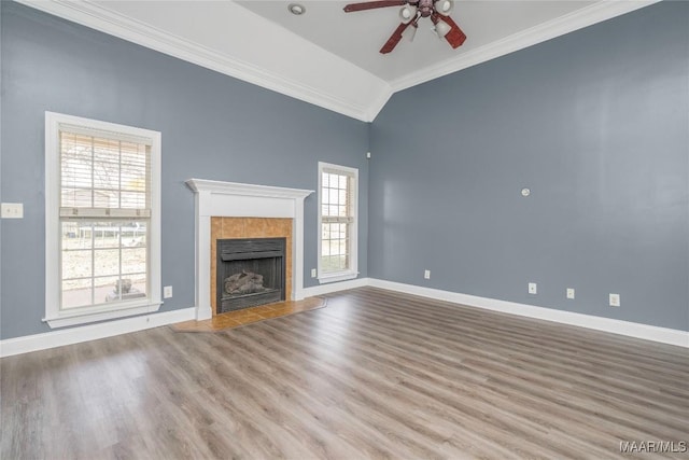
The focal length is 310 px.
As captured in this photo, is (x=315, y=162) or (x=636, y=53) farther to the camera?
(x=315, y=162)

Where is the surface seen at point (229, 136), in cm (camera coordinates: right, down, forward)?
(-150, -123, 406)

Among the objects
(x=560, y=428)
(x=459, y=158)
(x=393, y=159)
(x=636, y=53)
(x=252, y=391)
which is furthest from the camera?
(x=393, y=159)

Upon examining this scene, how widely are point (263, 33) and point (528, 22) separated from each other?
323cm

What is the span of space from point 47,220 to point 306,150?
321cm

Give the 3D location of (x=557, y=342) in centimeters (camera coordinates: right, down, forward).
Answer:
(214, 113, 312)

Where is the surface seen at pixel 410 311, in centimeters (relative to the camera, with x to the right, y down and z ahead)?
(88, 109, 414)

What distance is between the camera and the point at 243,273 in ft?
14.2

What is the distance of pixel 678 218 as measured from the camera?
3.05 metres

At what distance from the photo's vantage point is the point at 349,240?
5719 millimetres

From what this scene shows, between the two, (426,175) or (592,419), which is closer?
(592,419)

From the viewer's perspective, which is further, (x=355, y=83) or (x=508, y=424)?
(x=355, y=83)

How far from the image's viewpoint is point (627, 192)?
3.32 m

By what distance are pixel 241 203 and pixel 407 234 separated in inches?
107

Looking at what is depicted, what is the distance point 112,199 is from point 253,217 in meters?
1.55

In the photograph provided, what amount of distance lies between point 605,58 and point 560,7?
765mm

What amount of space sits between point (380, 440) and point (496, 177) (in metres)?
3.71

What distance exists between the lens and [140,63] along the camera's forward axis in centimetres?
333

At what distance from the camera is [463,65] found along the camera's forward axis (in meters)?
4.54

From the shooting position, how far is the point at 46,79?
2811 millimetres

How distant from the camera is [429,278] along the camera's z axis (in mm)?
4961

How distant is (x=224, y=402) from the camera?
2.03 metres

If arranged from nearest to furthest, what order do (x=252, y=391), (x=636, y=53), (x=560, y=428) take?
(x=560, y=428) → (x=252, y=391) → (x=636, y=53)
